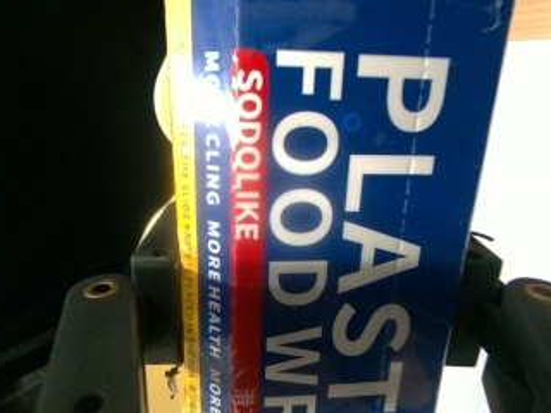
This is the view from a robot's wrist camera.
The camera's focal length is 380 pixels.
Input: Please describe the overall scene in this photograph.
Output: A mostly blue box with large white lettering and a red label fills the centre of the view, with black gripper parts on either side of it. A yellow strip runs along the left edge of the box, and bright glare covers part of its printed surface. The background is very dark on the left and pale on the right.
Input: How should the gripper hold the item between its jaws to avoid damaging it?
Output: Gently, without crushing its sides.
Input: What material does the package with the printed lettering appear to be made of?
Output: Thin printed cardboard.
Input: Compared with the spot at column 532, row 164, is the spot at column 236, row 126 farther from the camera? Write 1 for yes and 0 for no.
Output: 0
